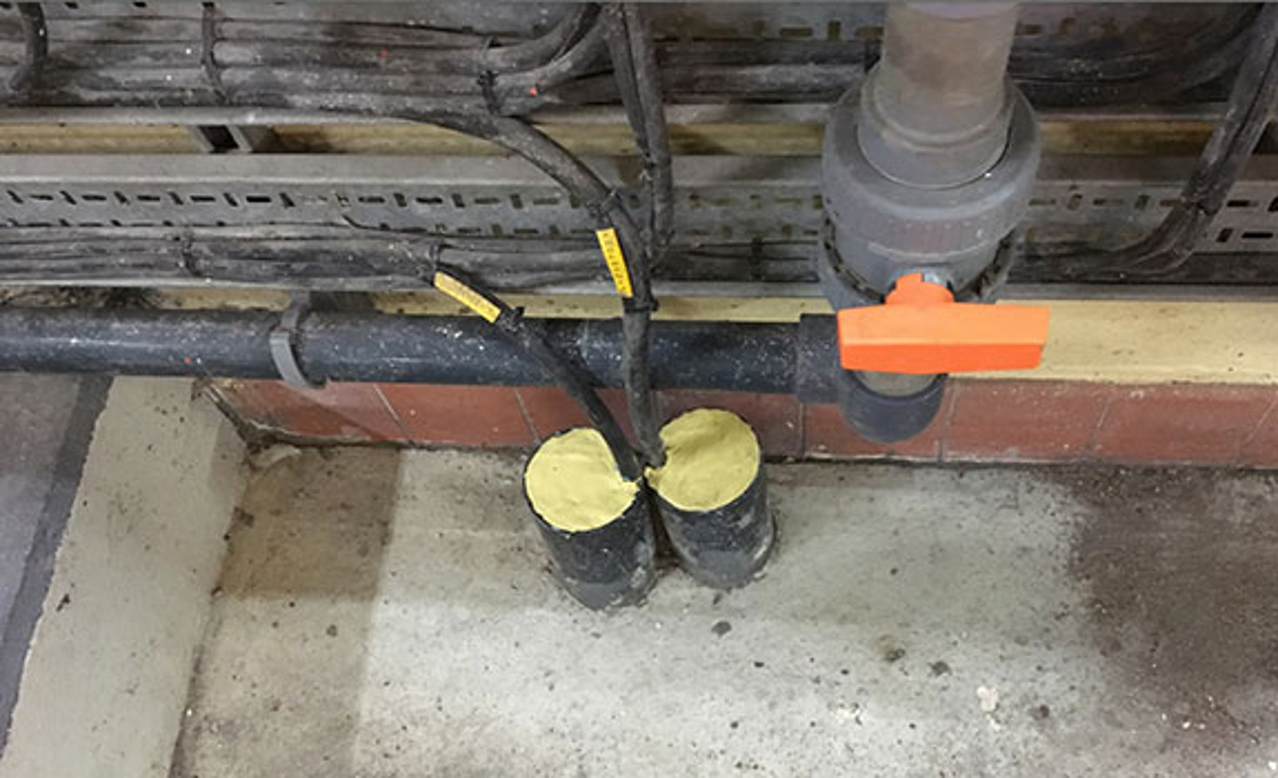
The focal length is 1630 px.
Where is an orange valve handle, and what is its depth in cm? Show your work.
Pixel: (939, 332)
Opposite edges: (839, 332), (1045, 334)
Span in the image = √((1045 − 839)² + (334 − 332)²) = 206 px
Actual span ≈ 11.9 cm
Depth = focal length × actual span ÷ span in the image = 1630 × 11.9 ÷ 206 = 94.2 cm
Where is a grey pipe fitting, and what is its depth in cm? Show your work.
Pixel: (921, 214)
Opposite edges: (827, 216), (1030, 194)
Span in the image = √((1030 − 827)² + (216 − 194)²) = 204 px
Actual span ≈ 11.7 cm
Depth = focal length × actual span ÷ span in the image = 1630 × 11.7 ÷ 204 = 93.5 cm
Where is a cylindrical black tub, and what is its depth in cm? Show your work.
Pixel: (603, 554)
Opposite edges: (536, 523), (654, 574)
Span in the image = √((654 − 536)² + (574 − 523)²) = 129 px
Actual span ≈ 10.9 cm
Depth = focal length × actual span ÷ span in the image = 1630 × 10.9 ÷ 129 = 137.7 cm
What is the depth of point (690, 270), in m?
1.25
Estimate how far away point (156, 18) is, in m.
1.07
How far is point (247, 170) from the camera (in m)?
1.17
